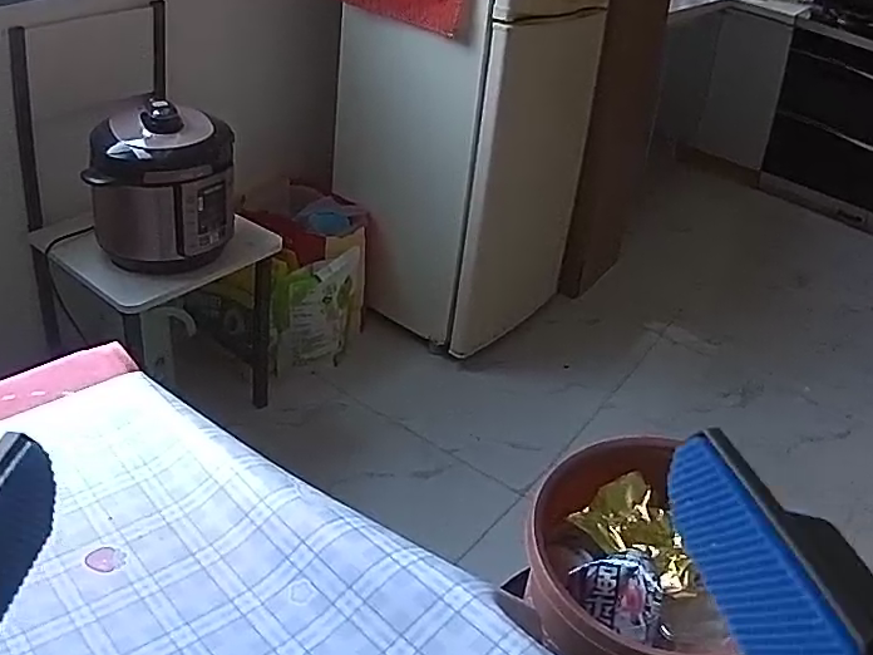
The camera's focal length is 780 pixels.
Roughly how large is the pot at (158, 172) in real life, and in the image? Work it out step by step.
True span ~ 32.4 cm
Edges: (156, 95), (159, 271)
Span in the image = sqrt((159 - 156)**2 + (271 - 95)**2) = 176 px
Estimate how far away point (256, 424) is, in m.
1.690
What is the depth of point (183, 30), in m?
1.676
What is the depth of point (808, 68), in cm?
281.9
